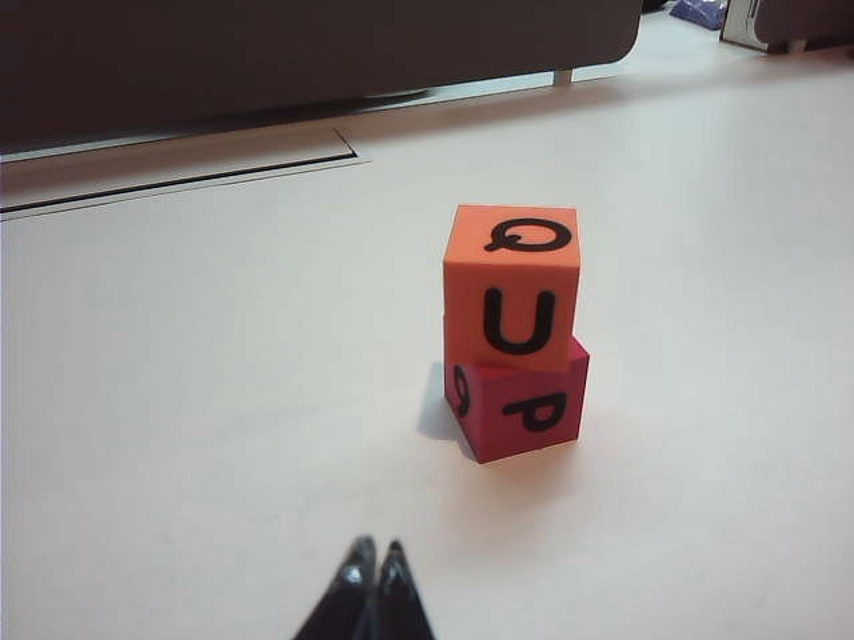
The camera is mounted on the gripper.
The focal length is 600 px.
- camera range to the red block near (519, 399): 26.4 centimeters.
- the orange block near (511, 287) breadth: 5.0 centimeters.
